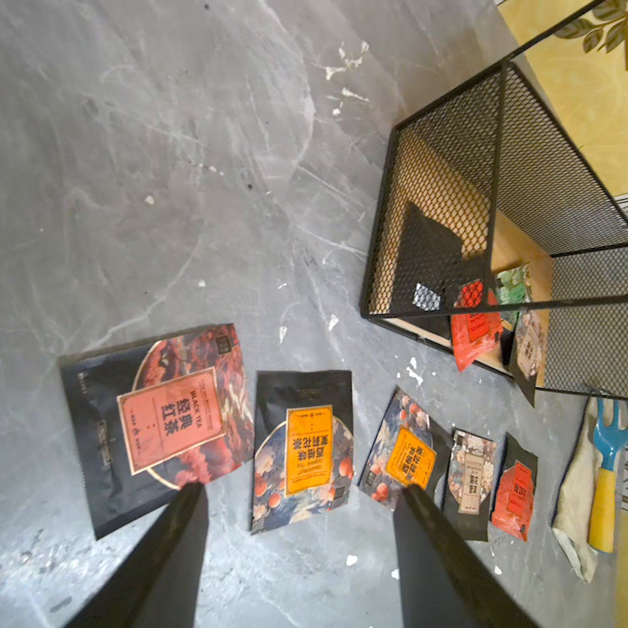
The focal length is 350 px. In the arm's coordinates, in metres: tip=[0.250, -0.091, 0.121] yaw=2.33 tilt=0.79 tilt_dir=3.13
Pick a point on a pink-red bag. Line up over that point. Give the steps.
Pink-red bag: pixel (171, 418)
Spot straight below the gripper: (174, 418)
Offset right in the image ≈ -0.001 m
Offset up in the image ≈ 0.000 m
Image right, in the arm's axes = (cos(yaw), sin(yaw)) = (cos(2.33), sin(2.33)) = (-0.688, 0.725)
Image up, in the arm's axes = (-sin(yaw), cos(yaw)) = (-0.725, -0.688)
Move = offset right × image right + offset up × image up = -0.001 × (-0.688, 0.725) + 0.000 × (-0.725, -0.688) = (0.001, -0.001) m
Target = tip + move = (0.250, -0.091) + (0.001, -0.001) = (0.251, -0.092) m
Distance to move = √(0.001² + (-0.001)²) = 0.001 m
Already lined up (within 0.02 m)? 0.001 < 0.02, so yes
